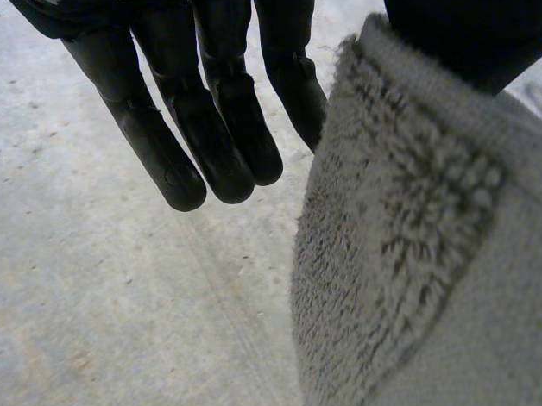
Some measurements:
3D dist the point at x=49, y=211 to the point at x=277, y=310 (centimetres): 45
which farther the point at x=277, y=310 or the point at x=64, y=352: point at x=277, y=310
the point at x=169, y=390 distance to camera (centimetres): 57
the point at x=64, y=352–the point at x=169, y=390 distance (centimetres): 18
the point at x=211, y=260 / the point at x=152, y=310 distance (centimetres): 14
the point at x=49, y=211 range from camera (centimetres): 58
the point at x=211, y=260 distance to camera (centimetres): 65
